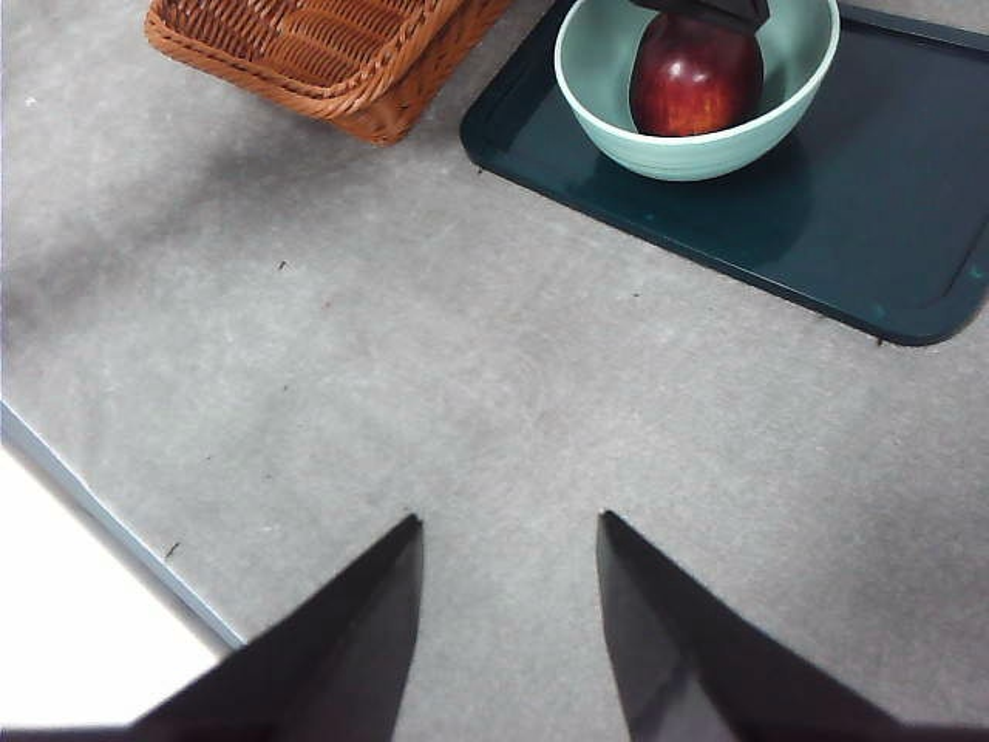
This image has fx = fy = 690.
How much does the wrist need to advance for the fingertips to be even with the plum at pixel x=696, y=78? 221 mm.
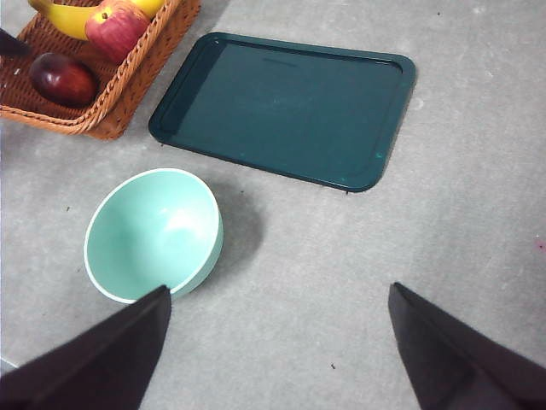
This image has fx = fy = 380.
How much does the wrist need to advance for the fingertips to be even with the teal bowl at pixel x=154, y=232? 245 mm.
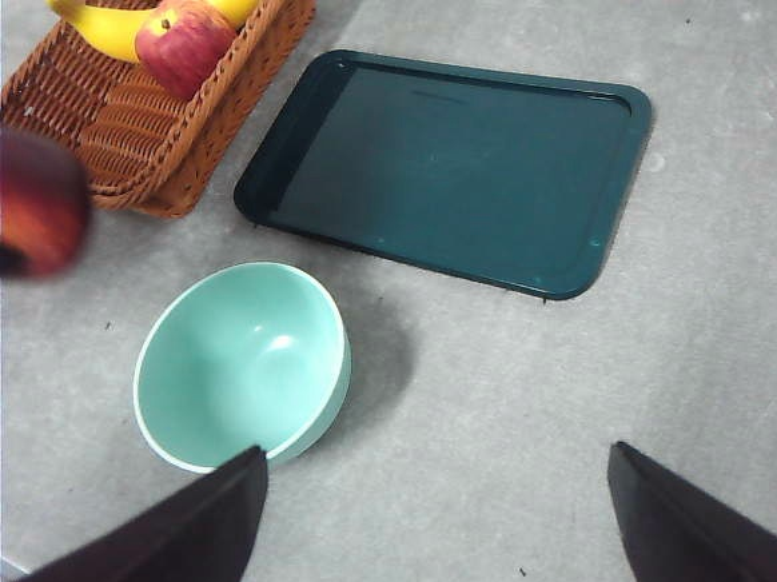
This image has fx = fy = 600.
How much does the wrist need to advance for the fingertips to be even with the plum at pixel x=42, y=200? 121 mm.
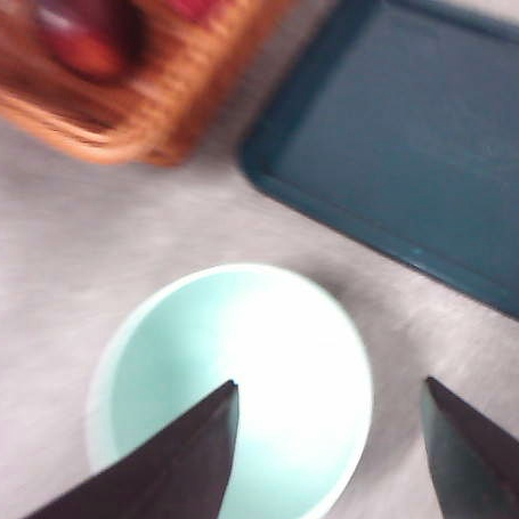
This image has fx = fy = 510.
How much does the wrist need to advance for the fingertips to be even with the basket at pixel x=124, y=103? 249 mm.
